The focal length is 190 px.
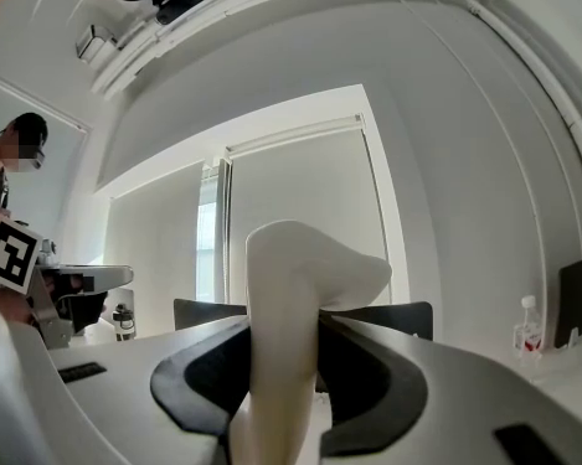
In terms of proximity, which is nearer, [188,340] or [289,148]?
[188,340]

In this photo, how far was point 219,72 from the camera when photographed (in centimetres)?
90.3

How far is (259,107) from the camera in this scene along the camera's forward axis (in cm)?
71.7

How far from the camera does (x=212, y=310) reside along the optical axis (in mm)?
541

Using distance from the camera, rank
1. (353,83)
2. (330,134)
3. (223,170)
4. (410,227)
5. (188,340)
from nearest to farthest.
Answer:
(188,340) → (410,227) → (353,83) → (330,134) → (223,170)

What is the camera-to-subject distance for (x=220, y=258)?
2.874 ft

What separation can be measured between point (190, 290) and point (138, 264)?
0.511 meters

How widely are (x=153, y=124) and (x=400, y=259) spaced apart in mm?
1613

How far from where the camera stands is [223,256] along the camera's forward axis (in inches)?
34.20

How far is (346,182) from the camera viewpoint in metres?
0.750

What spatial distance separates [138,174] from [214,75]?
0.828 m

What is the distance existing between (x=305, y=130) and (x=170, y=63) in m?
1.789

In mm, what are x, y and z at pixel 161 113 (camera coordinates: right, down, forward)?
(-907, -818, 1008)

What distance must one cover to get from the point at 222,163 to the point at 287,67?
2.009ft

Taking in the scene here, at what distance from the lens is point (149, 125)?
1.027m

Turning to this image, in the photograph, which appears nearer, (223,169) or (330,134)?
(330,134)

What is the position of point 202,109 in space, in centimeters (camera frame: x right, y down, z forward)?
(-48.5, -66.5, 84.7)

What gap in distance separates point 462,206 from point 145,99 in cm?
228.3

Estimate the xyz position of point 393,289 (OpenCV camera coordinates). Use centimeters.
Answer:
(37.6, 21.3, 62.7)

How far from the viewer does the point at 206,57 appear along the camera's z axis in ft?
3.362

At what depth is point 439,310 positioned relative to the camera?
1.356ft

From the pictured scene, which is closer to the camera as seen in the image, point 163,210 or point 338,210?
point 338,210

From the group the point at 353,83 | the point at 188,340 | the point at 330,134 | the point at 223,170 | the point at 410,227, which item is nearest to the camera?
the point at 188,340
